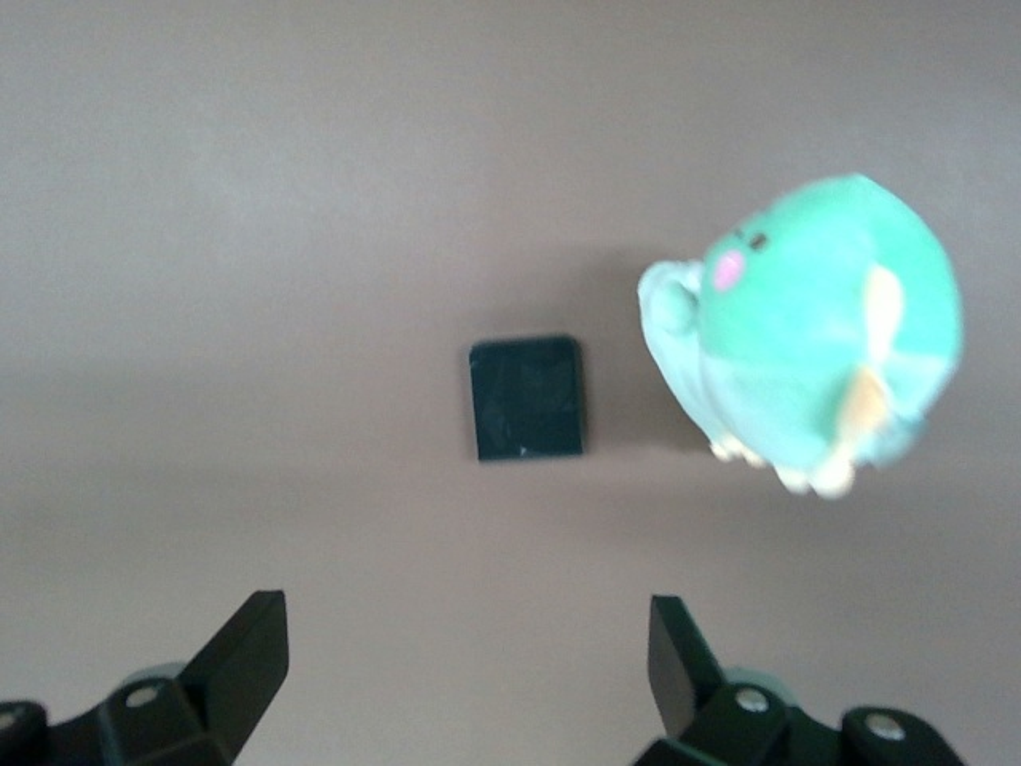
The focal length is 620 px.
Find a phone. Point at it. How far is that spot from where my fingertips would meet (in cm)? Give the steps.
Where the fingertips would meet: pixel (473, 610), depth ≈ 16.4 cm
Phone: pixel (527, 399), depth ≈ 42.0 cm
Ahead = object depth − fingertip depth = 42.0 − 16.4 = 25.6 cm
Right of the fingertips ≈ 1.9 cm
Down from the fingertips ≈ -5.0 cm
Total distance = √(ahead² + right² + down²) = √(25.6² + 1.9² + (-5.0)²) = 26.2 cm
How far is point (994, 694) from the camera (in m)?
0.449
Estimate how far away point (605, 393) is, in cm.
42.5
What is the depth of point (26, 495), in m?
0.459
